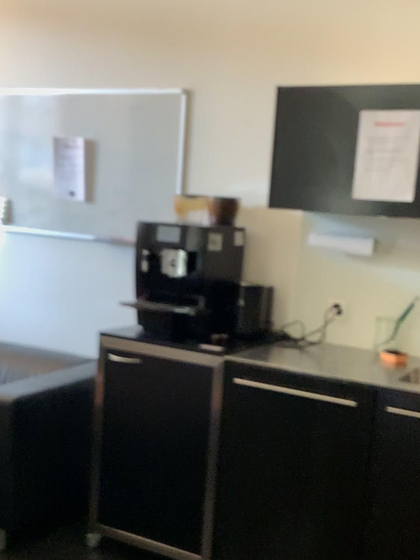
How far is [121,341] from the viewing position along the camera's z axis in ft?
9.75

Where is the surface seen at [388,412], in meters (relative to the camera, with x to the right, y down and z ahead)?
(0.57, 0.42, 2.40)

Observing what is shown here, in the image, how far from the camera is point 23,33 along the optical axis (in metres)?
3.86

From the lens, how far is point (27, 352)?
3.95 metres

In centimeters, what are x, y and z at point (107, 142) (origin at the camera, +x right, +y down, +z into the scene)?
(-48, -65, 363)

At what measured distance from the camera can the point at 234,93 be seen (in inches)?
130

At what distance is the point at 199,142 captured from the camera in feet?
11.2

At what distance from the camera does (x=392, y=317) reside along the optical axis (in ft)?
9.88

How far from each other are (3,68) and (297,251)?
1.85m

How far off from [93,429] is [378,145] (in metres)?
1.55

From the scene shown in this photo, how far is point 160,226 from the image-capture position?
315 centimetres

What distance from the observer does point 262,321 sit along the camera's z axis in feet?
10.6

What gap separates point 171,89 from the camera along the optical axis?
11.3 feet

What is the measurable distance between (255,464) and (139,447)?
0.51 metres

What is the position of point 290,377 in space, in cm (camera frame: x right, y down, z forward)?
(28, 33, 258)
